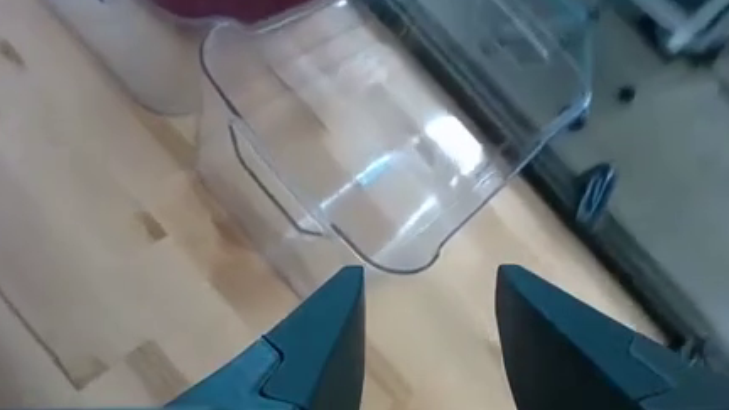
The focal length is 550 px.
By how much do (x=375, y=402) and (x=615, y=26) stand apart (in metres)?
2.467

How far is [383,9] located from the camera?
498 mm

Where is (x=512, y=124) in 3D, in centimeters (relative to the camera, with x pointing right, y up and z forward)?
(13.4, 7.3, 48.9)

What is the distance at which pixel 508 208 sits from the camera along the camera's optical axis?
1.520 feet

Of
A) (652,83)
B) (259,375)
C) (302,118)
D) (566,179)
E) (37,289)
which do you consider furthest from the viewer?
(652,83)

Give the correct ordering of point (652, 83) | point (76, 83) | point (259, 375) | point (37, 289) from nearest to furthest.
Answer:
point (259, 375) < point (37, 289) < point (76, 83) < point (652, 83)

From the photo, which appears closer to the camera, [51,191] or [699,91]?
[51,191]

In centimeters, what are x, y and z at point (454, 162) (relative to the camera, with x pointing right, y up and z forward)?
(7.7, 3.6, 46.0)

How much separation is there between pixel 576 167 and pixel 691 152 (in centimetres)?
203.2

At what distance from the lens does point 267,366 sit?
0.067m

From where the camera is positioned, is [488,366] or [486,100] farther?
[486,100]

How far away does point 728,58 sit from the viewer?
8.739 feet

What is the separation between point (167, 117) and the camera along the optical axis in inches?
14.71

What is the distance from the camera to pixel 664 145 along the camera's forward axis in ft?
6.944

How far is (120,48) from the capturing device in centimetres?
38.3

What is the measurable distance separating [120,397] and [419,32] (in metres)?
0.371

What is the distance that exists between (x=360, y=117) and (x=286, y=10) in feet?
0.345

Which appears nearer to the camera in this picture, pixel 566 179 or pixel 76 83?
pixel 76 83

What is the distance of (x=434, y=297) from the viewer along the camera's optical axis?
0.396 m

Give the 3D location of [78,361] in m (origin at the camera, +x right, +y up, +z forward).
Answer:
(-0.149, -0.082, 0.292)

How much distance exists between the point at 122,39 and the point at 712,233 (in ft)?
7.220

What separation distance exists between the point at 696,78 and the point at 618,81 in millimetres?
589

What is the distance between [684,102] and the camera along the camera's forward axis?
2326mm
